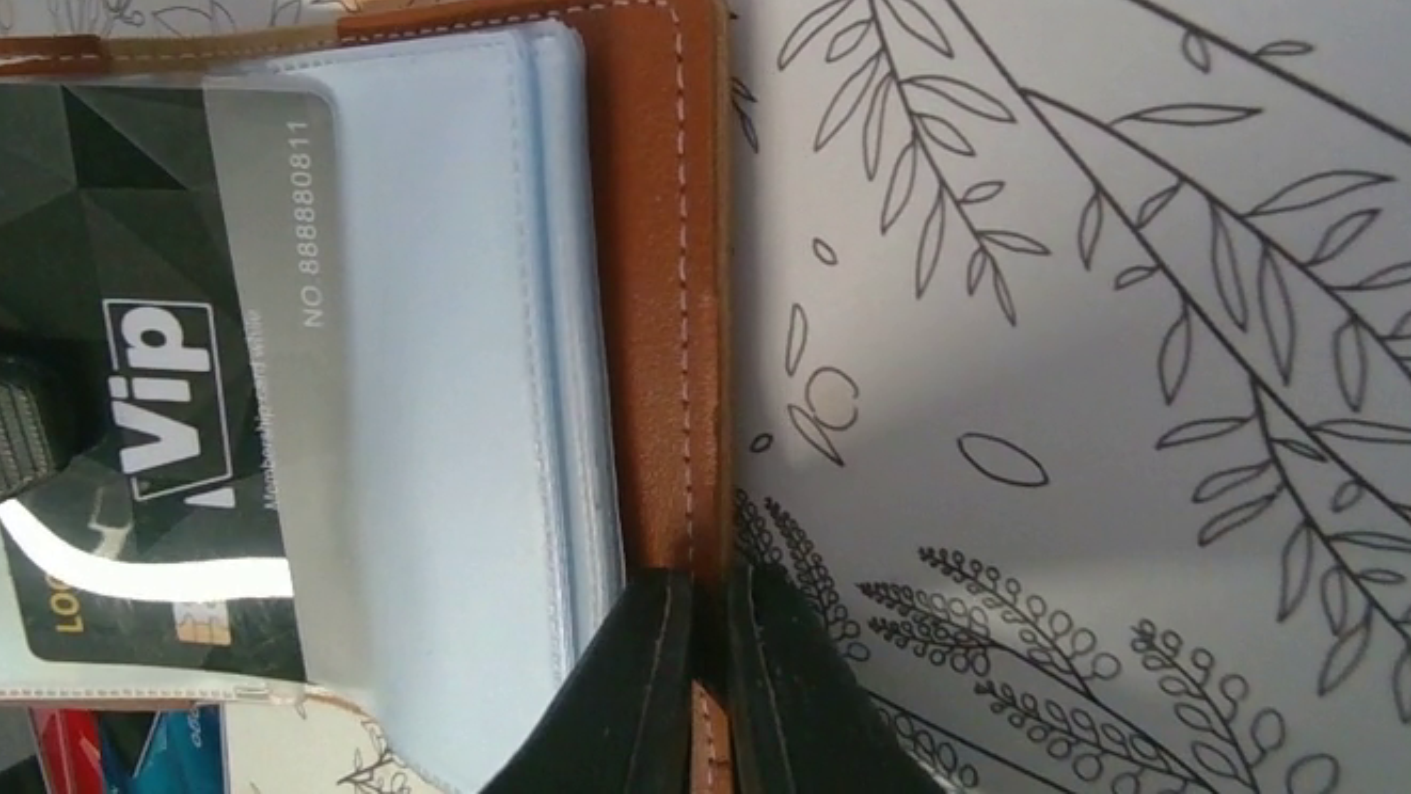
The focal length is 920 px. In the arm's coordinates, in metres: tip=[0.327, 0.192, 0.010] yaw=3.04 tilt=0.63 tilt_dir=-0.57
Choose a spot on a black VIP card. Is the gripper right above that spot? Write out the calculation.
Black VIP card: at (116, 304)
Where the gripper would land: (722, 615)
Gap right in the image ≈ -0.083 m
Gap up in the image ≈ 0.029 m
Image right, in the arm's axes = (cos(yaw), sin(yaw)) = (cos(3.04), sin(3.04)) = (-0.995, 0.101)
Image up, in the arm's axes = (-sin(yaw), cos(yaw)) = (-0.101, -0.995)
Move = gap right × image right + gap up × image up = -0.083 × (-0.995, 0.101) + 0.029 × (-0.101, -0.995) = (0.080, -0.037) m
Goal = tip + move = (0.327, 0.192) + (0.080, -0.037) = (0.407, 0.155) m
Distance to move = √(0.080² + (-0.037)²) = 0.088 m
Lined up (within 0.02 m)? 0.088 ≥ 0.02, so no
